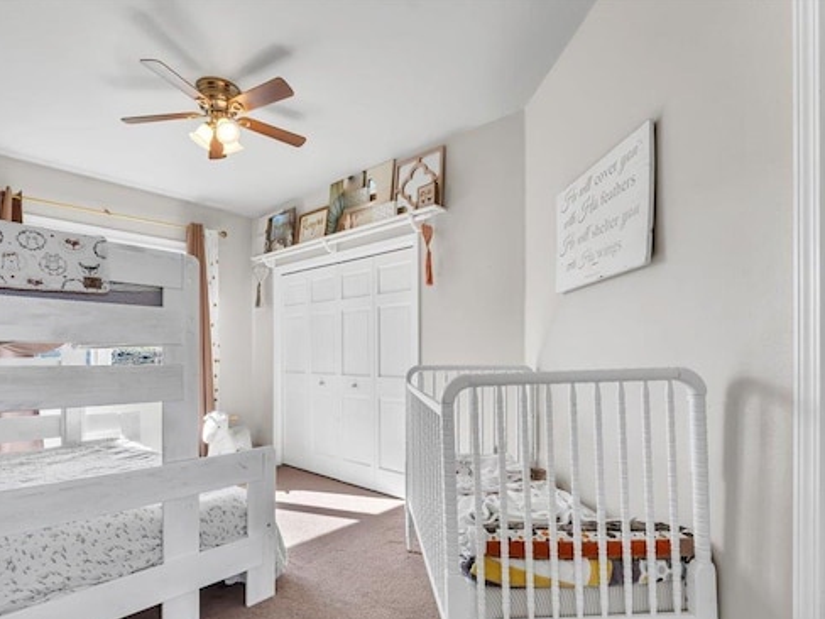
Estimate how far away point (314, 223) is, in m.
3.895
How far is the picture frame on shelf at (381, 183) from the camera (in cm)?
335.2
